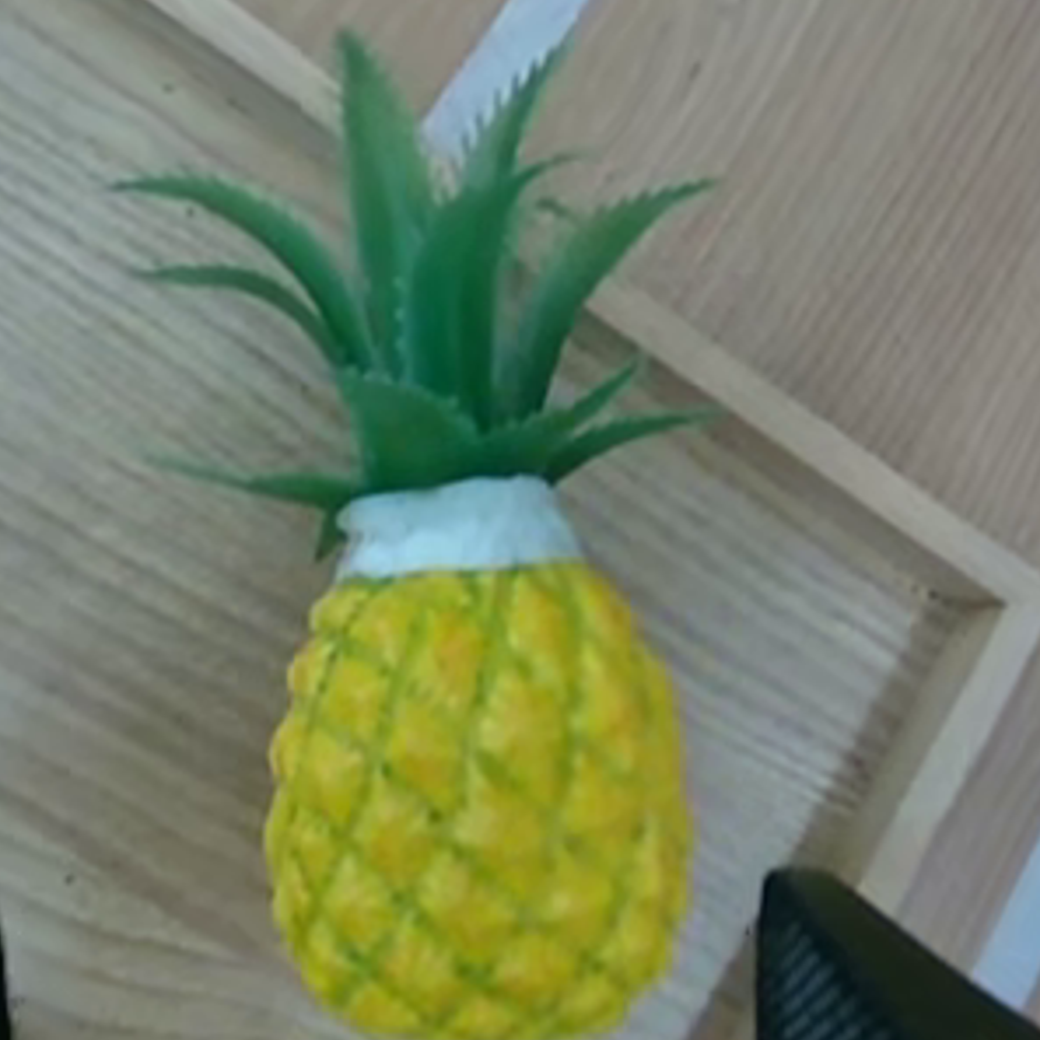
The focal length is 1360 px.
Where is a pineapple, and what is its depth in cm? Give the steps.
Pixel: (481, 807)
Opposite edges: (395, 1033), (414, 126)
Apparent span = √((414 − 395)² + (1033 − 126)²) = 907 px
True span ≈ 11.6 cm
Depth = focal length × true span ÷ apparent span = 1360 × 11.6 ÷ 907 = 17.4 cm
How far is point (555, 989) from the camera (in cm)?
16.6
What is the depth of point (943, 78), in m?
0.264
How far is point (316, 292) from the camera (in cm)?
19.0
